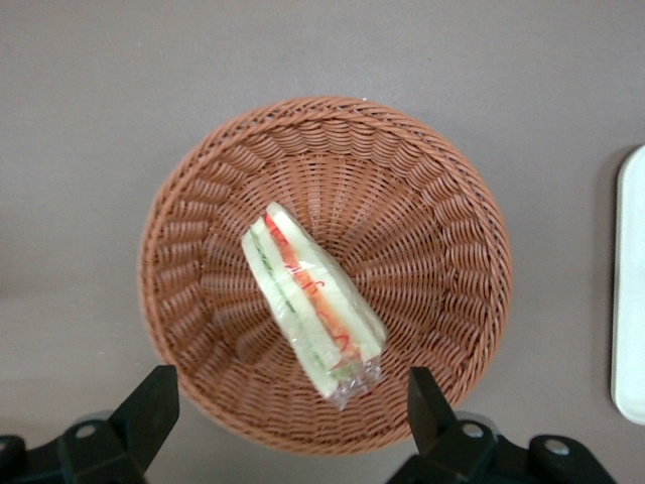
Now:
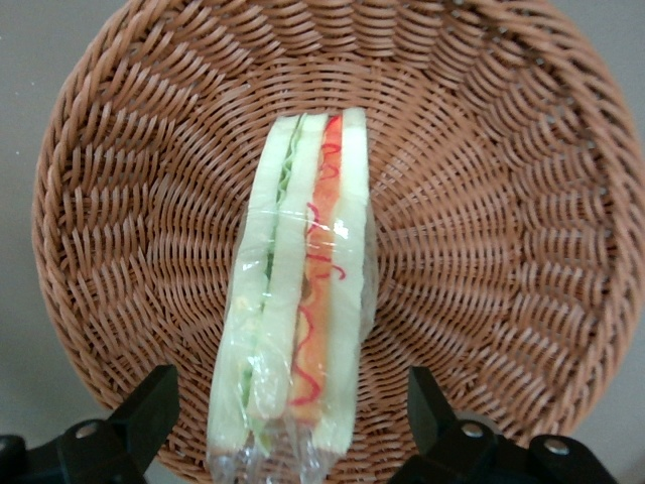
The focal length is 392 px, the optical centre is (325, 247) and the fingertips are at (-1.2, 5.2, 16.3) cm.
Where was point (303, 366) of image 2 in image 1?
[336, 334]
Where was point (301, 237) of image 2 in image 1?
[293, 282]
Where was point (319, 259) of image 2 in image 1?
[308, 285]
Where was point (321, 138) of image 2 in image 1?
[267, 230]
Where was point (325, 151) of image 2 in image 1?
[274, 235]
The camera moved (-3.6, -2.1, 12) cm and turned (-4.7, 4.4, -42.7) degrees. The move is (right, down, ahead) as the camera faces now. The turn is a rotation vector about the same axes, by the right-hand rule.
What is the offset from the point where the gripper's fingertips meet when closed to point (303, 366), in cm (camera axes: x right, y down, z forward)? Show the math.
In image 1: (336, 334)
Lens distortion: small
With the camera's turn undone = (336, 334) rotated by (4.7, -4.4, 42.7) degrees = (258, 278)
Disparity in y = 278 - 366 = -88 px
Pixels from centre = 278 - 247 = 31 px
Depth = (focal length * move down - pixels from centre * move ahead) / disparity = (392 * (-2.1) - 31 * 12) / (-88) = (-823.2 - 372) / (-88) = -1195.2 / (-88) = 13.6 cm
Right of the camera = (x - centre x) * depth / focal length = (303 - 325) * 13.6 / 392 = -0.8 cm
Down from the camera = (y - centre y) * depth / focal length = (366 - 247) * 13.6 / 392 = 4.1 cm
From the fingertips = (right, down, depth) - fingertips = (-0.8, 4.1, 13.6) - (-1.2, 5.2, 16.3) = (0.4, -1.1, -2.7) cm
Would closing now pinch that exact spot? maybe
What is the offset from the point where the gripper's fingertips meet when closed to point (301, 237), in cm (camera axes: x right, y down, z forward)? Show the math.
In image 1: (293, 282)
Lens distortion: small
With the camera's turn undone = (293, 282) rotated by (4.7, -4.4, 42.7) degrees = (261, 211)
Disparity in x = 261 - 301 = -40 px
Pixels from centre = 261 - 325 = -64 px
Depth = (focal length * move right - pixels from centre * move ahead) / disparity = (392 * (-3.6) - (-64) * 12) / (-40) = (-1411.2 - (-768)) / (-40) = -643.2 / (-40) = 16.1 cm
Right of the camera = (x - centre x) * depth / focal length = (301 - 325) * 16.1 / 392 = -1.0 cm
Down from the camera = (y - centre y) * depth / focal length = (237 - 247) * 16.1 / 392 = -0.4 cm
From the fingertips = (right, down, depth) - fingertips = (-1.0, -0.4, 16.1) - (-1.2, 5.2, 16.3) = (0.2, -5.6, -0.2) cm
Would closing now pinch that exact spot? no
